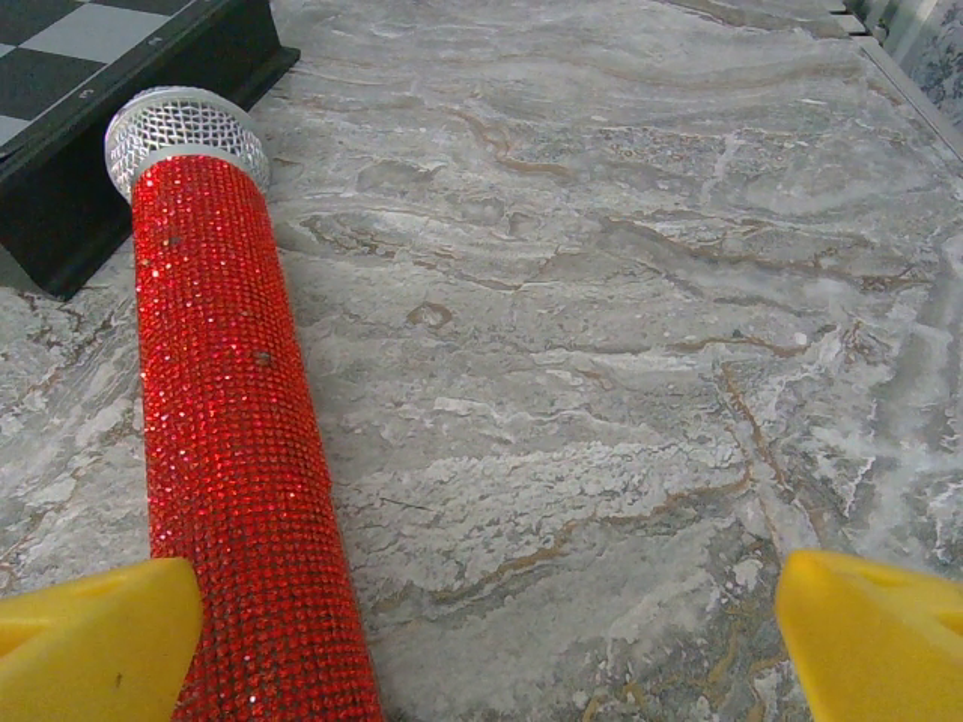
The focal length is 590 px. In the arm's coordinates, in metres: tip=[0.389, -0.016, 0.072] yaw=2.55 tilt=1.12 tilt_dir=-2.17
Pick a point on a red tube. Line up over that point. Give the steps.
Red tube: pixel (241, 420)
Spot straight below the gripper: (486, 662)
Gap right in the image: about -0.056 m
Gap up in the image: about 0.043 m
Image right, in the arm's axes = (cos(yaw), sin(yaw)) = (cos(2.55), sin(2.55)) = (-0.830, 0.558)
Image up, in the arm's axes = (-sin(yaw), cos(yaw)) = (-0.558, -0.830)
Move = gap right * image right + gap up * image up = -0.056 * (-0.830, 0.558) + 0.043 * (-0.558, -0.830) = (0.022, -0.067) m
Target = tip + move = (0.389, -0.016) + (0.022, -0.067) = (0.411, -0.083) m
Distance to move = sqrt(0.022^2 + (-0.067)^2) = 0.071 m
Lined up before moving (within 0.02 m)? 0.071 >= 0.02, so no
